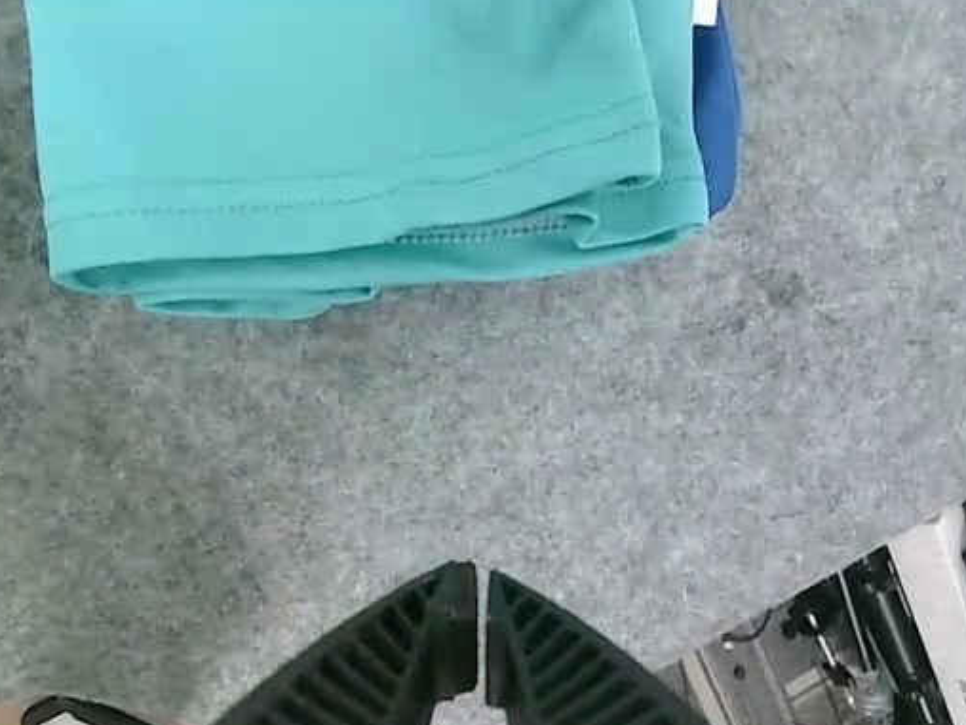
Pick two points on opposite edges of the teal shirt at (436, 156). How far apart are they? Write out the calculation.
True size ≈ 16.5 cm
Edges: (37, 156), (740, 156)
Size in pixels = 740 - 37 = 703 px
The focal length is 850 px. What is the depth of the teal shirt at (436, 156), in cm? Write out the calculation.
Depth = focal length · true size / size in pixels = 850 · 16.5 / 703 = 20.0 cm
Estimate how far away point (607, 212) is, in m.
0.202
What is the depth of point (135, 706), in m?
0.260
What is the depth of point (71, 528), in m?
0.248
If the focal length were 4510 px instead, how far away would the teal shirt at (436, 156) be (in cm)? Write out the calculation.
Depth = focal length · true size / size in pixels = 4510 · 16.5 / 703 = 105.9 cm
